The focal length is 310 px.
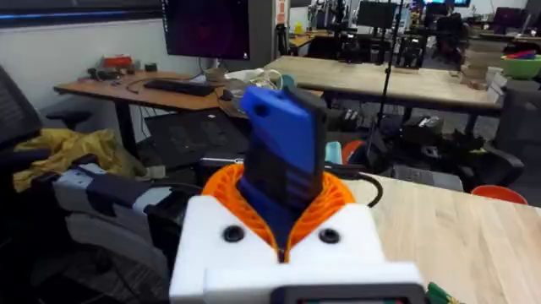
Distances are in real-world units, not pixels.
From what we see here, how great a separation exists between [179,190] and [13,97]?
1.379 m

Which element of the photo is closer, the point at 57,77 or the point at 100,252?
the point at 100,252

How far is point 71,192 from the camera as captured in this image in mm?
424

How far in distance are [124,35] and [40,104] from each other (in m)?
0.773

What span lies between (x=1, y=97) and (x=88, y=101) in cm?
80.9

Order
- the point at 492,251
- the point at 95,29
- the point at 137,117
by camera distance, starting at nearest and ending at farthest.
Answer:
the point at 492,251, the point at 95,29, the point at 137,117

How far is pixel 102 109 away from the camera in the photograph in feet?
7.164

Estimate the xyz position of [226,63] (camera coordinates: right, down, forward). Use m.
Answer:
(-0.409, -0.713, 2.622)

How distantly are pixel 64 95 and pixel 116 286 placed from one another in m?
1.200

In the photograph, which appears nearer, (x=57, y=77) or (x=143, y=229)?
(x=143, y=229)

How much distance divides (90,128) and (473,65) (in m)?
2.707

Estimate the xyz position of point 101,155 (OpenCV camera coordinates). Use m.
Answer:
(-0.830, 0.039, 1.480)

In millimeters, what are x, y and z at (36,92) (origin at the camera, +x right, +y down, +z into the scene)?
(-1363, -317, 1771)

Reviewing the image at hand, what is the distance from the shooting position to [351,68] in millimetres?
2456

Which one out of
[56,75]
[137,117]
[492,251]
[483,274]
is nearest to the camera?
[483,274]

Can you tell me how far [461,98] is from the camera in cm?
190.2

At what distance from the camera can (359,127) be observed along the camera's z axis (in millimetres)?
2846

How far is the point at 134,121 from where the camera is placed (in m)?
2.425

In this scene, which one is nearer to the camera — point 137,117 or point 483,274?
point 483,274

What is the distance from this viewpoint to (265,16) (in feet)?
8.609

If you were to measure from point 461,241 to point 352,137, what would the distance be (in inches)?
21.29

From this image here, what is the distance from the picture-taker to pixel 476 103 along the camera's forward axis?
1834 mm

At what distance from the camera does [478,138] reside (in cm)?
231.1
